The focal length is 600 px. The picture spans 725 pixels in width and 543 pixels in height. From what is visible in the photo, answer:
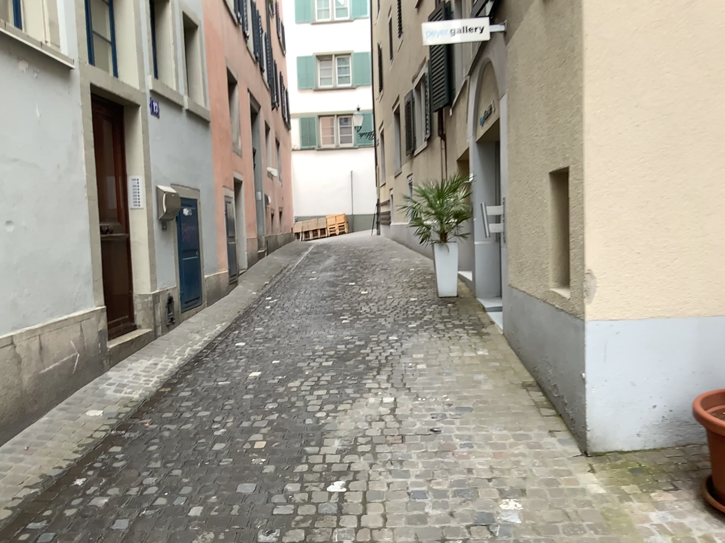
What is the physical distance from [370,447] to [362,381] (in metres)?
1.16

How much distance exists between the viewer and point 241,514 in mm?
2742

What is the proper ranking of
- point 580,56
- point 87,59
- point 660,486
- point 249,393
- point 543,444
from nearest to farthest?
point 660,486
point 580,56
point 543,444
point 249,393
point 87,59

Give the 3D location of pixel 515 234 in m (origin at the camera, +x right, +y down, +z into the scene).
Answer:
(1.27, -0.30, 4.80)

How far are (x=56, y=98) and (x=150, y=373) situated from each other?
87.3 inches

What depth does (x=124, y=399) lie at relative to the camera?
4.36 meters

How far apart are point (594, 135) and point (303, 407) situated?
2470mm

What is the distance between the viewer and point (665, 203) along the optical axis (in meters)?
3.09

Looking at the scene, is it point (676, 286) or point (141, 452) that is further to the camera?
point (141, 452)

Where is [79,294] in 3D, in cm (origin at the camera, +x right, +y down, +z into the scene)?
(-206, 17, 447)

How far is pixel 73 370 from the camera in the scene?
14.2 feet

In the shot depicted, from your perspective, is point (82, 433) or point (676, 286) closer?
point (676, 286)

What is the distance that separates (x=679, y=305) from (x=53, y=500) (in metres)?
3.32

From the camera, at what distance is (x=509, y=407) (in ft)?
12.8

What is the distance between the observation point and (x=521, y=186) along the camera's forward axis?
14.9 ft

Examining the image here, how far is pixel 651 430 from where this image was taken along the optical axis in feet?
10.4

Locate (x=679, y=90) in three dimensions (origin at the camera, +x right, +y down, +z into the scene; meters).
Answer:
(1.64, -0.92, 3.05)

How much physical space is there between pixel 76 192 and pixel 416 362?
2950 millimetres

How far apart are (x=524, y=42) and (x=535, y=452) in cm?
284

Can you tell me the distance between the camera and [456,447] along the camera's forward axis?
3.34 m

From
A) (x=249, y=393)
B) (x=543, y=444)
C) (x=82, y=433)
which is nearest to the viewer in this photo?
(x=543, y=444)

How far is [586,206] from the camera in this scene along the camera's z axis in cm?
306
